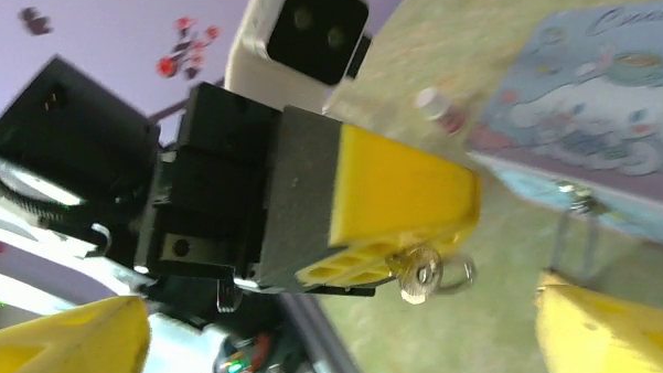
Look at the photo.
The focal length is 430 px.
In the left-right direction, how far is the padlock at (x=421, y=273) from the fingers? Answer in millimeters. Answer in JSON. Positive means left.
=> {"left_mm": -23}
How far must I push the gripper forward so the fingertips line up with the padlock at (x=421, y=273)? Answer in millimeters. Answer in JSON.
=> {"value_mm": 25}
